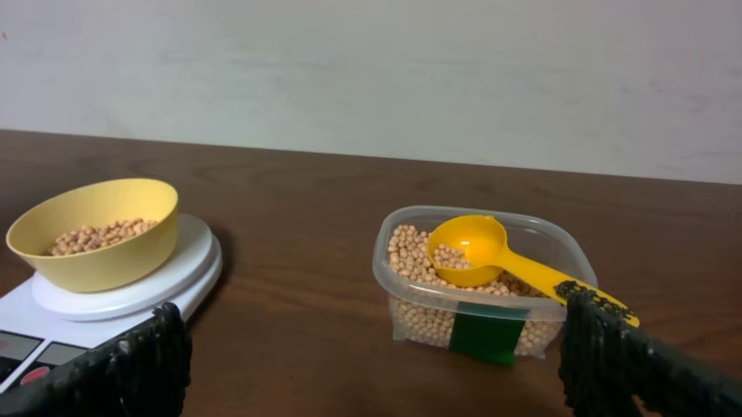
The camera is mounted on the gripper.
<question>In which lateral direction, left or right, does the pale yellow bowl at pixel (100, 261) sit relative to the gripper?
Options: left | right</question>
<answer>left</answer>
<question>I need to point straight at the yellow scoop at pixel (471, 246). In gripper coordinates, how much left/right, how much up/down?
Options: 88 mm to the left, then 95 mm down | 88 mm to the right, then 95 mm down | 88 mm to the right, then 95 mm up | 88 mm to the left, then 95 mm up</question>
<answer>88 mm to the right, then 95 mm down</answer>
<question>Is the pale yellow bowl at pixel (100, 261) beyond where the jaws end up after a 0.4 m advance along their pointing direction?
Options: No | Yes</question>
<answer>No</answer>
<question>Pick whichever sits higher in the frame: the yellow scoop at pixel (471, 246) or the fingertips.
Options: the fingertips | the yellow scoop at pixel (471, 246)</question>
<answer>the yellow scoop at pixel (471, 246)</answer>
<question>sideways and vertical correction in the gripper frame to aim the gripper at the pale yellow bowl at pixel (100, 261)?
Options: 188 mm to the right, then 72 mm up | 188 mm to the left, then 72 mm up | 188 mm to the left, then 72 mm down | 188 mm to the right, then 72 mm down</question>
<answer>188 mm to the left, then 72 mm down</answer>
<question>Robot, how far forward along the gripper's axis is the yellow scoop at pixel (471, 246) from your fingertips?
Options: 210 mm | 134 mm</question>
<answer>210 mm</answer>
